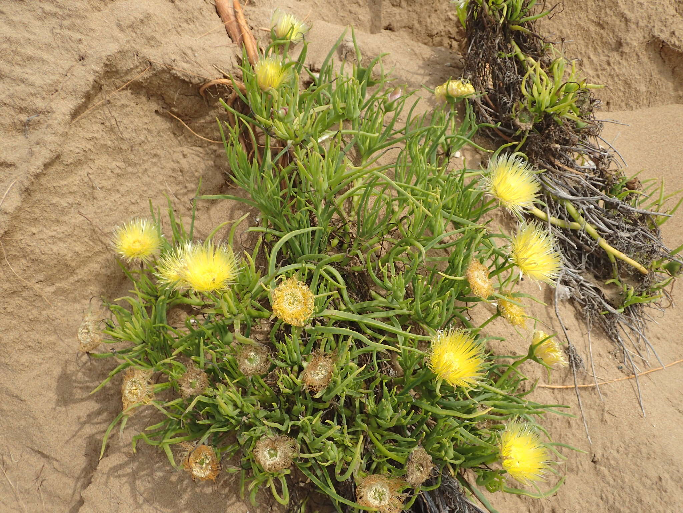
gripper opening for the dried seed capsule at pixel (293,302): 4.6 cm
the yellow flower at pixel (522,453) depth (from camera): 60.2 cm
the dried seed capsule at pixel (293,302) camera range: 57.3 cm
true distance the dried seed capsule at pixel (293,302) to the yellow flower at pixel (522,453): 27.8 cm
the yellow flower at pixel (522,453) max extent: 6.3 cm
